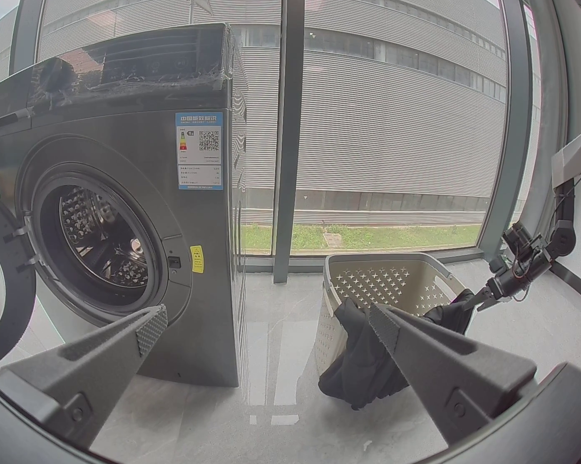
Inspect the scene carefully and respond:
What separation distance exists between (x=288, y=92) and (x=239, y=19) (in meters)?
0.422

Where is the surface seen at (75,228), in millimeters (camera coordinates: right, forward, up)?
(-562, 406, -14)

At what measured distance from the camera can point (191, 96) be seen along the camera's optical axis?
228mm

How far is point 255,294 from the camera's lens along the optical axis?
960 millimetres

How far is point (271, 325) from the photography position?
0.817 m

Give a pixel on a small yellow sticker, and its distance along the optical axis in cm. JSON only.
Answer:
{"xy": [197, 258], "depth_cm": 34.1}

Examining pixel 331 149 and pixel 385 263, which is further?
pixel 331 149

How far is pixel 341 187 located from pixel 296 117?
0.423m

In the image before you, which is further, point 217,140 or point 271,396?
point 271,396

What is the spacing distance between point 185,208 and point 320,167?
76.9 centimetres

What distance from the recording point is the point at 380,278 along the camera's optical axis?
70.0cm

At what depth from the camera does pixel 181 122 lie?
0.795ft

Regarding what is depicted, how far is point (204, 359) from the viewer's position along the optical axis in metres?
0.476

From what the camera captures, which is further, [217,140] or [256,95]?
[256,95]

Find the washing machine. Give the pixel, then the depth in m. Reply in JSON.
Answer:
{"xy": [130, 129], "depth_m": 0.233}

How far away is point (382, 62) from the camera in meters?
0.763

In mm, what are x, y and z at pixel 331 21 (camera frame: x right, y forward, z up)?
(206, 647, 867)

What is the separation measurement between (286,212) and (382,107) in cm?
65.5

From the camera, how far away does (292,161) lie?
0.791 meters
